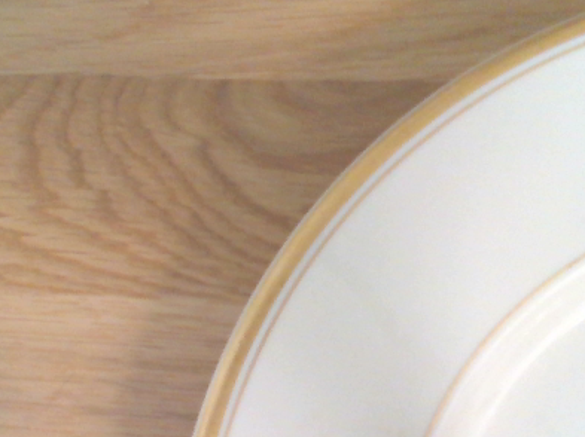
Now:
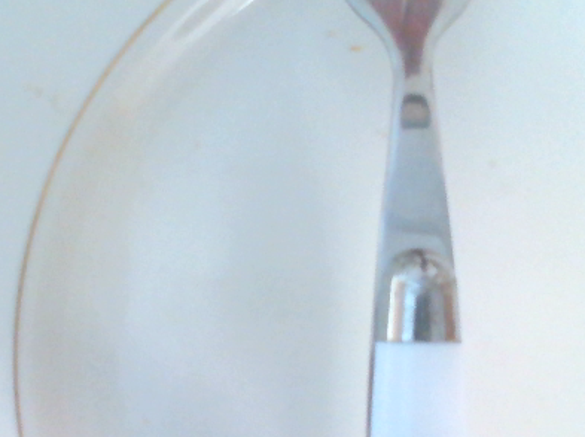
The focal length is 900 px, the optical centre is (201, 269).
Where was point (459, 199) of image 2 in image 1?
out of view
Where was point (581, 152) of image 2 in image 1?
out of view
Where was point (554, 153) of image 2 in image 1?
out of view
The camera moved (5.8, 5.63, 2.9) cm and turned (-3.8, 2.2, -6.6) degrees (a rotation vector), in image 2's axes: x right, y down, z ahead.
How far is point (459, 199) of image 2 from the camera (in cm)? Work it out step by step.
In image 1: out of view, so can't triangulate
Depth ~ 16.8 cm
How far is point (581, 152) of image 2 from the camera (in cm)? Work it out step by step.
In image 1: out of view, so can't triangulate
Depth ~ 16.8 cm
